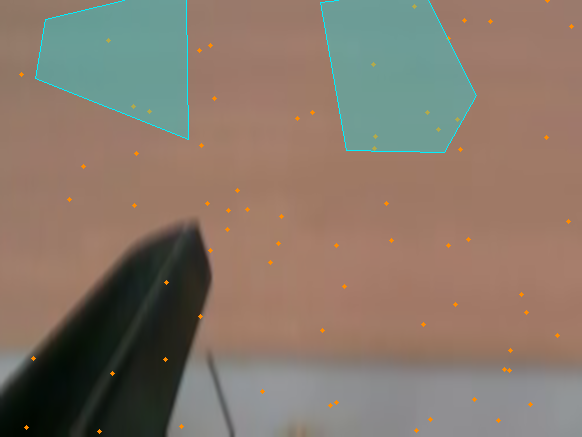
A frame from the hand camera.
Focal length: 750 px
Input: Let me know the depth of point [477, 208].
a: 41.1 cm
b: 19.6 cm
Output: a
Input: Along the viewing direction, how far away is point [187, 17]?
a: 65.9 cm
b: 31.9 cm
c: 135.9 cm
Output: a
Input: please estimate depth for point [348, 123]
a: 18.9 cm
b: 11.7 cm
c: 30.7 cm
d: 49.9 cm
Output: d
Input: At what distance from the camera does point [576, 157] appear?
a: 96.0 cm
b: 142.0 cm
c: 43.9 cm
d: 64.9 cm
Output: c
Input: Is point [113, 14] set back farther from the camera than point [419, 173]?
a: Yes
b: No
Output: a
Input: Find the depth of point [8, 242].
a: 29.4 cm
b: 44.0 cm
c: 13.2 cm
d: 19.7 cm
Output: b
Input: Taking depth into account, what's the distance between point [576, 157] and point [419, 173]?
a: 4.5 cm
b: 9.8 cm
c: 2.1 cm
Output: b
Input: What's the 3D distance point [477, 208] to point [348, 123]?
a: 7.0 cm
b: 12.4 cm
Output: b
